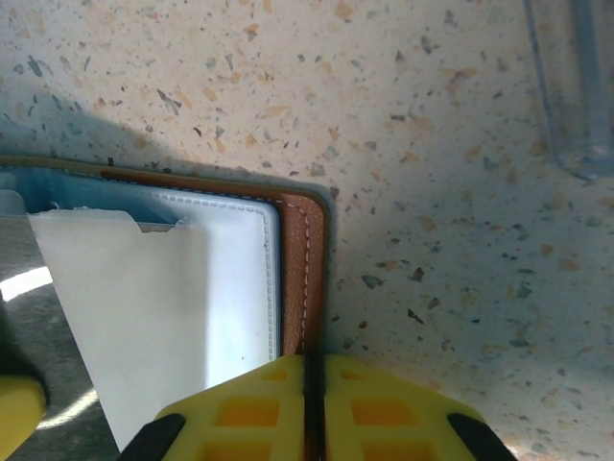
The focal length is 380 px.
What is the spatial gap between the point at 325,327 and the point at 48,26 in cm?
9.6

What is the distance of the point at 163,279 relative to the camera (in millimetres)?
90

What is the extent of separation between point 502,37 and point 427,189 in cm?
2.7

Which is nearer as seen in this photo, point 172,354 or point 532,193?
point 532,193

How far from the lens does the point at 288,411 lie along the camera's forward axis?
6.4 centimetres

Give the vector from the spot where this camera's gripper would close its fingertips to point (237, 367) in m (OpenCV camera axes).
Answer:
(-0.020, 0.000, 0.004)

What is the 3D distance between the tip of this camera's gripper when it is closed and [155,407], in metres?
0.050

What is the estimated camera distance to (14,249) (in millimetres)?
90

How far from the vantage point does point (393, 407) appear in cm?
6.9

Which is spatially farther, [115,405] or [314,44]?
[115,405]

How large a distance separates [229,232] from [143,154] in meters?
0.030

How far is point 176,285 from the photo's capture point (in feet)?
0.296

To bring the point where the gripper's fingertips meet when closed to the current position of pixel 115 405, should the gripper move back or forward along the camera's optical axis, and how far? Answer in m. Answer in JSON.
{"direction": "forward", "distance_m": 0.018}

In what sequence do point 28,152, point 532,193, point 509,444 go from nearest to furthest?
point 532,193, point 509,444, point 28,152

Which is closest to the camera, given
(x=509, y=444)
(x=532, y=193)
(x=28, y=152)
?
(x=532, y=193)

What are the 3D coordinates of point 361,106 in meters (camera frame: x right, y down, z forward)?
(0.010, -0.024, 0.069)

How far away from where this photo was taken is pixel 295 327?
0.091m

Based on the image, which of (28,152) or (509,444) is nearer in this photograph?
(509,444)

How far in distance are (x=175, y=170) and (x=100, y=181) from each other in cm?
2.1

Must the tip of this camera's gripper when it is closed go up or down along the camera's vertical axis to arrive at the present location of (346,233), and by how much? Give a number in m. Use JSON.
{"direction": "up", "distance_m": 0.035}

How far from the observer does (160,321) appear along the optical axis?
95 millimetres

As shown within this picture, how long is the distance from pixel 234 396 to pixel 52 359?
7.0 cm

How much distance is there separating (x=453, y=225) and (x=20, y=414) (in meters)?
0.118

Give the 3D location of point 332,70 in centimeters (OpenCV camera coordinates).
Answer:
(0.4, -3.0, 6.9)

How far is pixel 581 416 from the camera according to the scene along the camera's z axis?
0.251ft

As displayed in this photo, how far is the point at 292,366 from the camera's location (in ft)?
0.268

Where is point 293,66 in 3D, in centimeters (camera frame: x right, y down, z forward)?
(-0.3, -3.2, 7.1)
